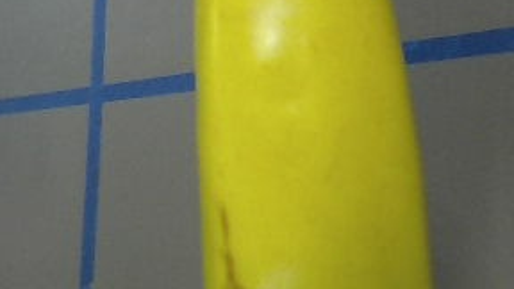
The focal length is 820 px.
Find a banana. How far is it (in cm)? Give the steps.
Pixel: (315, 211)
Opposite edges: (200, 155), (416, 145)
Span in the image = sqrt((416 - 200)**2 + (155 - 145)**2) = 216 px
Real span ~ 3.9 cm
Distance from the camera = focal length * real span / span in the image = 820 * 3.9 / 216 = 14.8 cm
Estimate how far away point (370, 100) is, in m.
0.14
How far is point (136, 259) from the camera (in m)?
0.42
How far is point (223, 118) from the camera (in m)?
0.15
